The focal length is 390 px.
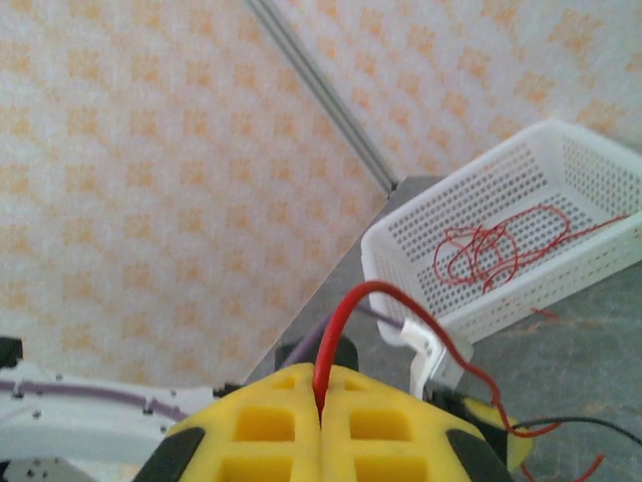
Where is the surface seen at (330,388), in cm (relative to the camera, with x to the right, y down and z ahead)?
(0.1, 3.0, 7.8)

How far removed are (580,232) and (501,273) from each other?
11.5 cm

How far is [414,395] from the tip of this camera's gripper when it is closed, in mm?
274

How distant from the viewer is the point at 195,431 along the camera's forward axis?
0.062m

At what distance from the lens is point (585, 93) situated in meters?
0.515

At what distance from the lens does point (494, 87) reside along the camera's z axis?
1.966 ft

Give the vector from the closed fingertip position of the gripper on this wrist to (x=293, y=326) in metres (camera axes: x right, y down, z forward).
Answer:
(-0.066, 0.148, 0.714)

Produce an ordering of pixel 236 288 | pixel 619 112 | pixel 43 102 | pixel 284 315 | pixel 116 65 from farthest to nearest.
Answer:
pixel 284 315 → pixel 236 288 → pixel 116 65 → pixel 43 102 → pixel 619 112

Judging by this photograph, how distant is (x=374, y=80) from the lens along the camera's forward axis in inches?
29.92

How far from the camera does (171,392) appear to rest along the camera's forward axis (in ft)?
1.131

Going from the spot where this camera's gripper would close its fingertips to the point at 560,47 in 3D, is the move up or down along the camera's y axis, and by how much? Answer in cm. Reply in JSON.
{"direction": "up", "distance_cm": 27.6}

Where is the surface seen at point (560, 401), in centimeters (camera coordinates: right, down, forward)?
(24.8, 17.2, 41.0)

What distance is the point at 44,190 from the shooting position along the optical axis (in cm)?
64.0

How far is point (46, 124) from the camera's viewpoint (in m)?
0.631

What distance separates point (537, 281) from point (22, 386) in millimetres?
482

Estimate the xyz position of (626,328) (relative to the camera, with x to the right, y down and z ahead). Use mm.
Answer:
(324, 98, 418)

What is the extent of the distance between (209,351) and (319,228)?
362 mm

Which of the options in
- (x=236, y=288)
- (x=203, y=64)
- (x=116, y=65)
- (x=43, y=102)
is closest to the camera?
(x=43, y=102)

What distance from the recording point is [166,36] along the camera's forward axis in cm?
70.5

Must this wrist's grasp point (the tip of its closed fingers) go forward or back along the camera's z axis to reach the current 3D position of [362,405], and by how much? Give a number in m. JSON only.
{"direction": "back", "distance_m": 0.022}

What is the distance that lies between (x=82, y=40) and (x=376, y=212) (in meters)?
0.693

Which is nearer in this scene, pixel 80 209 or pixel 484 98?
pixel 484 98

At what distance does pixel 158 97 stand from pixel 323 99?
0.341m

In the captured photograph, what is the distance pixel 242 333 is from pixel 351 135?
51.1 cm

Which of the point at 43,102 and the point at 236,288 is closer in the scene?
the point at 43,102

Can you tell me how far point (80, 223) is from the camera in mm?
672

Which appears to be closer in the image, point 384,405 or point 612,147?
point 384,405
